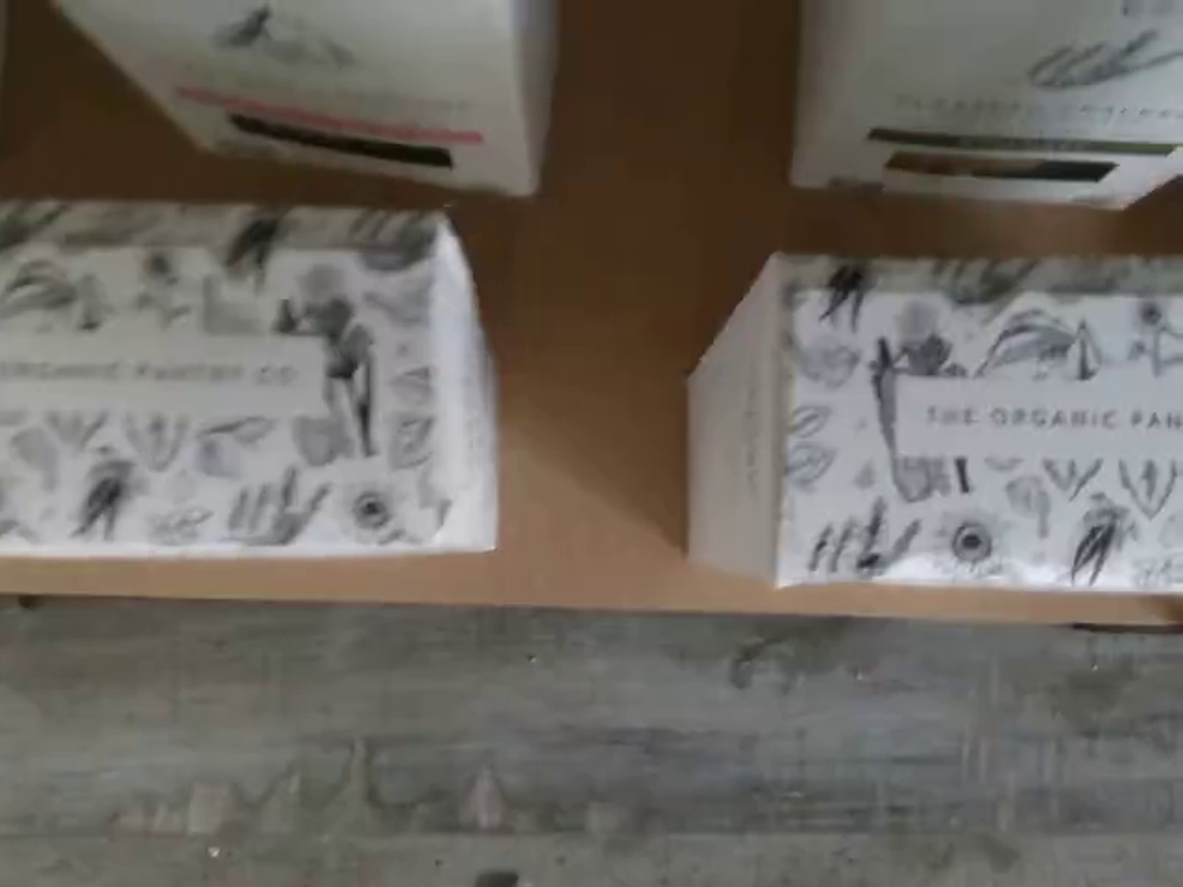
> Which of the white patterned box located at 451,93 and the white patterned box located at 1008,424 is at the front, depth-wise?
the white patterned box located at 1008,424
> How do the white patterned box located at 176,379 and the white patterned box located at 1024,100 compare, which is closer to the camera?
the white patterned box located at 176,379
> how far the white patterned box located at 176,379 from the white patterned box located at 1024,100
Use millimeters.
around 240 mm
